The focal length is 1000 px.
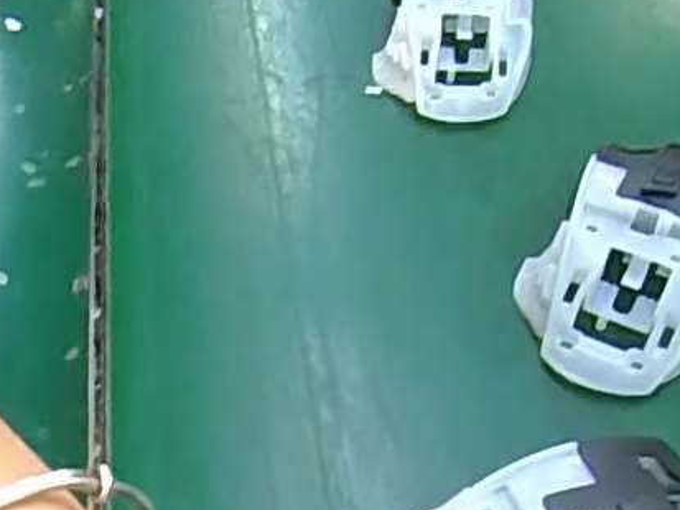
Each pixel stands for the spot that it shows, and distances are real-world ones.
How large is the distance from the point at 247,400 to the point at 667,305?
0.143 metres

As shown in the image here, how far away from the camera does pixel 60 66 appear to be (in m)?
0.471

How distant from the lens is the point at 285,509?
314mm

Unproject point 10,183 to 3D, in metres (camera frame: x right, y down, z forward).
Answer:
(-0.138, -0.030, 0.412)

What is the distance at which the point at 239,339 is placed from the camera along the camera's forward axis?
35.7 cm

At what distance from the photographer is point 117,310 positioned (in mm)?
373

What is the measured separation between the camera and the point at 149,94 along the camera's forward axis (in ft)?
1.541

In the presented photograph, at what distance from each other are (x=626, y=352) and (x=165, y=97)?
240mm

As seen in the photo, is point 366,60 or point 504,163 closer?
point 504,163

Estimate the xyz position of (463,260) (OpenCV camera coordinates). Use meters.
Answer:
(0.047, 0.002, 0.386)

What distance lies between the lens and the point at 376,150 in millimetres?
437

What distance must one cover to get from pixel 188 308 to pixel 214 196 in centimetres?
6.1

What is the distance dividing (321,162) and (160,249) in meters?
0.081

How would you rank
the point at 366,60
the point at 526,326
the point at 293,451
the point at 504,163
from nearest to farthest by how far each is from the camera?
the point at 293,451 → the point at 526,326 → the point at 504,163 → the point at 366,60

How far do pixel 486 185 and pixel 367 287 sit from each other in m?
0.075

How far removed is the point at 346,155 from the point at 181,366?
0.425ft

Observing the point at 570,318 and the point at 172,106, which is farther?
the point at 172,106

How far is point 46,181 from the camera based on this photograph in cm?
41.5

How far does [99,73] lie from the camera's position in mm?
469

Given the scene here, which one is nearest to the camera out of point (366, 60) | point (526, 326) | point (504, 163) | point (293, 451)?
point (293, 451)

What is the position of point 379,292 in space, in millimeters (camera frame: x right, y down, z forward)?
(15, 14, 375)

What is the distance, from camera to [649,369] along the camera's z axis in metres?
0.338

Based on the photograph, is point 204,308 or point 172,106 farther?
point 172,106
